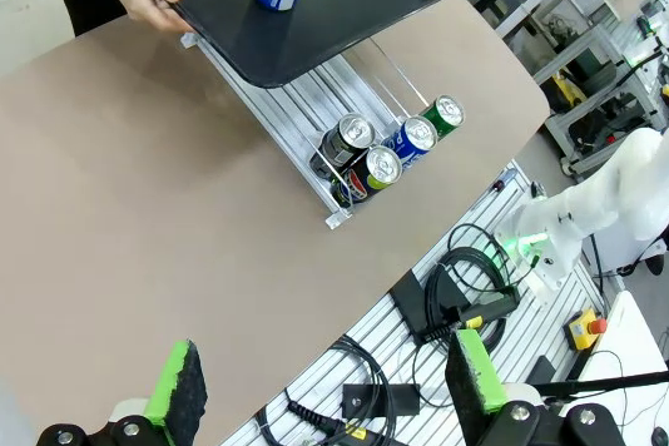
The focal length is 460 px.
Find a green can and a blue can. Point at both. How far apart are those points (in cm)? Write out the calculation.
Green can: pixel (447, 114), depth ≈ 61.1 cm
Blue can: pixel (414, 139), depth ≈ 57.7 cm
Difference in the image plane ≈ 7.6 cm
Depth difference = 61.1 - 57.7 = 3.4 cm
Distance = √(difference in the image plane² + depth difference²) = √(7.6² + 3.4²) = 8.3 cm
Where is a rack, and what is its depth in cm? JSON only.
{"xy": [300, 110], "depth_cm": 69.2}
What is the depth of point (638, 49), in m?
1.71
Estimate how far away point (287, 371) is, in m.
0.57
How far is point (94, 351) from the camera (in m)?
0.50
